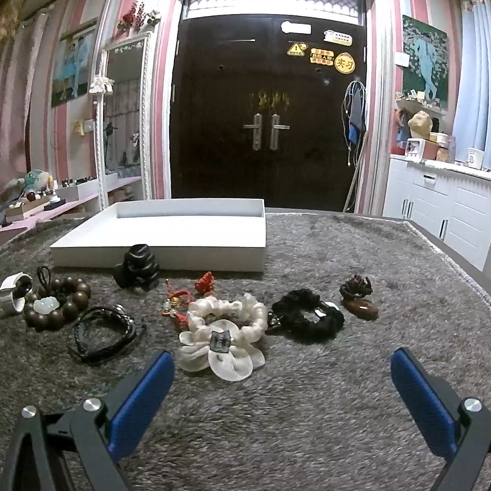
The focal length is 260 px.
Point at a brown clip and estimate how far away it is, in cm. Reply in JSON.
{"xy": [360, 298], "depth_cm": 27.0}
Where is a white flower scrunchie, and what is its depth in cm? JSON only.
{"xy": [222, 334], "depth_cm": 19.4}
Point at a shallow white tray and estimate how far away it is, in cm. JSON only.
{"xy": [162, 253], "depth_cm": 29.8}
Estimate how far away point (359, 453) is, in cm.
12.7
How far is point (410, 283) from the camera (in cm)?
31.7
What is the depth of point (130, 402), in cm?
6.7
